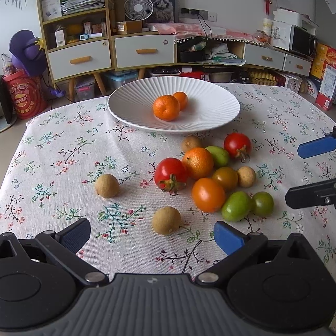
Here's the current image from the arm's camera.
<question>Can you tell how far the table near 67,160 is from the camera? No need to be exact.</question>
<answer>Close to 24 cm.</answer>
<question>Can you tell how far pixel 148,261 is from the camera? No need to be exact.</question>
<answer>Close to 15 cm.</answer>
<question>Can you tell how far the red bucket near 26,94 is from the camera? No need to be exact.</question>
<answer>Close to 90 cm.</answer>
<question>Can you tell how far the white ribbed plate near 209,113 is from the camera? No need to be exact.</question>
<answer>Close to 30 cm.</answer>
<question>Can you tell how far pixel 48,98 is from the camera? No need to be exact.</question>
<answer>Close to 108 cm.</answer>
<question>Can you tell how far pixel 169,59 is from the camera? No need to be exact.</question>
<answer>Close to 107 cm.</answer>
